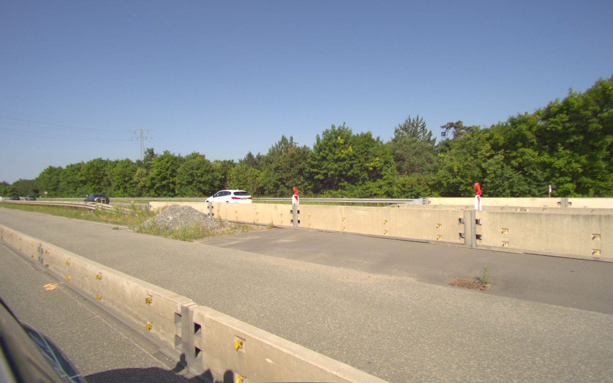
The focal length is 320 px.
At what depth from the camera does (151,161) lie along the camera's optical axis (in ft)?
198

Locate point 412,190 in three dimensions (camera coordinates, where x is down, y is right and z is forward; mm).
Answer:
(-17, 9985, 28630)

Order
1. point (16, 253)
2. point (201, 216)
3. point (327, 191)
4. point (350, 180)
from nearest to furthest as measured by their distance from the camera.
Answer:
point (16, 253) < point (201, 216) < point (350, 180) < point (327, 191)

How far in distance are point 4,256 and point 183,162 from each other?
47433mm

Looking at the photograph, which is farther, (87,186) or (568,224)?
(87,186)

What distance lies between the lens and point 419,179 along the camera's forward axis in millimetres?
28750

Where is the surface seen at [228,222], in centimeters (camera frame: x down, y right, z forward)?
(140, -328, 1418)

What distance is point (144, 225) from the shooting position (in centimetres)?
1306

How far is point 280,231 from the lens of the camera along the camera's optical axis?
11.3 metres

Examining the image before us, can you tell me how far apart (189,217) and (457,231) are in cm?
988

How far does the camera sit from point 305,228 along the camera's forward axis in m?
11.3

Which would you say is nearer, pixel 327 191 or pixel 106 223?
pixel 106 223

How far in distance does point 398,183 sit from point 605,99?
15.4 m

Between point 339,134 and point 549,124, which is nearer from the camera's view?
point 549,124

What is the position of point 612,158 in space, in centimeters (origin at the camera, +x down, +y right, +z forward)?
(-209, 2097, 2146)

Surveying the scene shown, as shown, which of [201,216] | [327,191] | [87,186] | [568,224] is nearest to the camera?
[568,224]

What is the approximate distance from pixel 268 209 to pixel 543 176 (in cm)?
2205

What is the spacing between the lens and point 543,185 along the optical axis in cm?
2367

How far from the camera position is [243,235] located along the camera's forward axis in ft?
34.9

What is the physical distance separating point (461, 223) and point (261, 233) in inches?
241

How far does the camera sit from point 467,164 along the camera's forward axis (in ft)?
85.4

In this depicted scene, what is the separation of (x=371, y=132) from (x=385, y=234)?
28.1 metres

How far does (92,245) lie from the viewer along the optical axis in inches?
373
